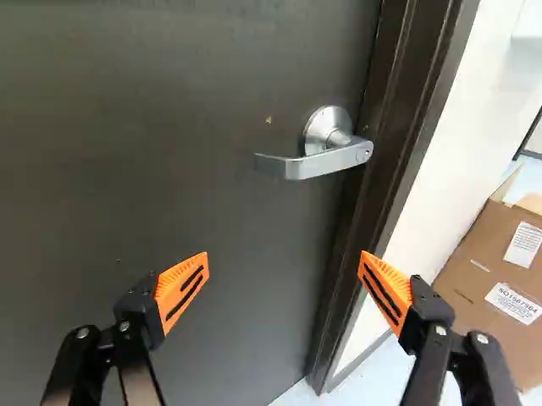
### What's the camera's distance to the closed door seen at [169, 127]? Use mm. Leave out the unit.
185

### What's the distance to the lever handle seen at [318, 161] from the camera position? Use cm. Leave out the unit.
20.9

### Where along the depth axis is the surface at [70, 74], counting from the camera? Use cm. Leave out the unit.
13.7

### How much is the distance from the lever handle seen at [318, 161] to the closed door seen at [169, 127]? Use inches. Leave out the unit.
5.7

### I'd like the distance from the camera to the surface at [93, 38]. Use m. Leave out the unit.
0.134

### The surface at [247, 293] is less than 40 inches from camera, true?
Yes

